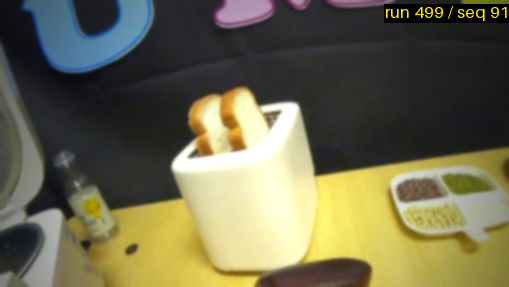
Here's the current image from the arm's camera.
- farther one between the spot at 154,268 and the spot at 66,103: the spot at 66,103
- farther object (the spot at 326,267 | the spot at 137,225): the spot at 137,225
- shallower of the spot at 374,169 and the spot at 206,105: the spot at 206,105
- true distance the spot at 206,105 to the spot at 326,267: 299 millimeters
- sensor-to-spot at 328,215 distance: 433 millimeters
